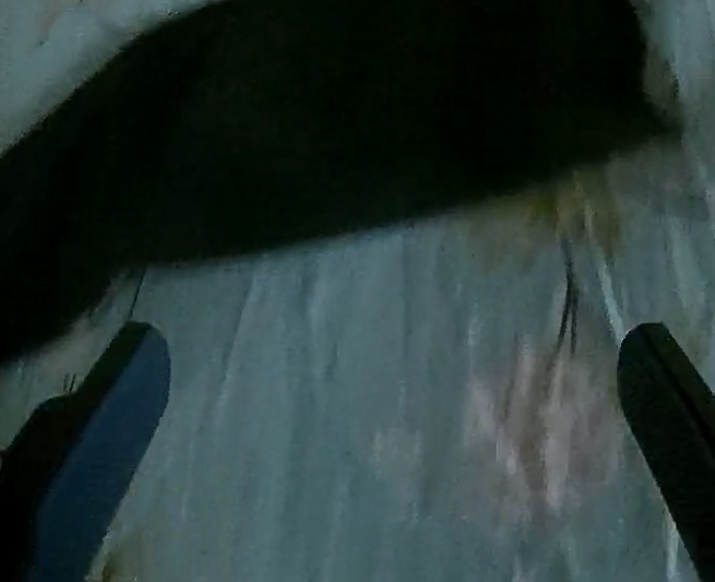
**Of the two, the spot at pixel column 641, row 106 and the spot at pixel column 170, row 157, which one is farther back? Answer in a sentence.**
The spot at pixel column 170, row 157 is the farther one.

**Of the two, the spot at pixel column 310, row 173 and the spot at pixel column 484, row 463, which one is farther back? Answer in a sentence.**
The spot at pixel column 310, row 173 is the farther one.

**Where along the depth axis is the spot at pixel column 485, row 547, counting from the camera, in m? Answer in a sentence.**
Its depth is about 0.160 meters.

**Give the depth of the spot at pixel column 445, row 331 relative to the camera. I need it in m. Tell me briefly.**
Approximately 0.182 meters.

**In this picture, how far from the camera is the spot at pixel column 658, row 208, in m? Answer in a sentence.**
The camera is 0.162 meters from the spot at pixel column 658, row 208.

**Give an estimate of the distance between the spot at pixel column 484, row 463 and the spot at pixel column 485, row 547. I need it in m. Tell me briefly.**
Estimated: 0.022 meters.

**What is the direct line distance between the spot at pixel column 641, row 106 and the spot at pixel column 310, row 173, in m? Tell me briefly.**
Roughly 0.101 meters in a straight line.

